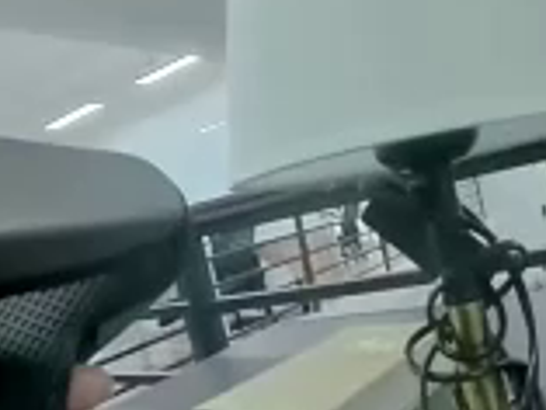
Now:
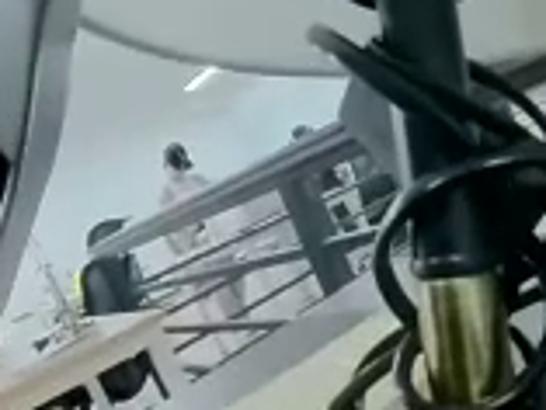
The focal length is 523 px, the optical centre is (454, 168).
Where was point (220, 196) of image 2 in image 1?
hidden
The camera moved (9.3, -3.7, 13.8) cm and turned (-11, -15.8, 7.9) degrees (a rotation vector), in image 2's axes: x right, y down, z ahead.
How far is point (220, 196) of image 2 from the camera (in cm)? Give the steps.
In image 1: hidden, so can't triangulate
Depth ≈ 127.3 cm
